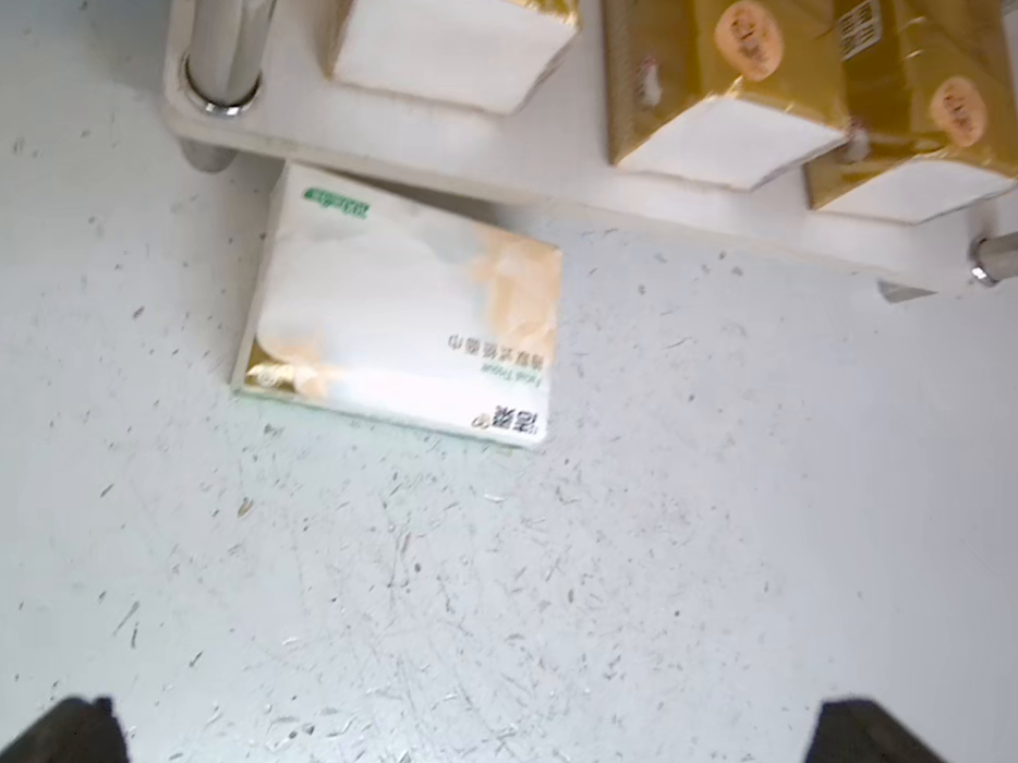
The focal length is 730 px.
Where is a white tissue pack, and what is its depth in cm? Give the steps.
Position in the image: (402, 322)
Endpoints: (259, 275), (554, 339)
Size in pixels = sqrt((554 - 259)^2 + (339 - 275)^2) = 302 px
Actual size ≈ 13.0 cm
Depth = focal length * actual size / size in pixels = 730 * 13.0 / 302 = 31.4 cm
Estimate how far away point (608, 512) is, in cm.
39.0
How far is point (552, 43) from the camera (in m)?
0.271
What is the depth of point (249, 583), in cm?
31.2
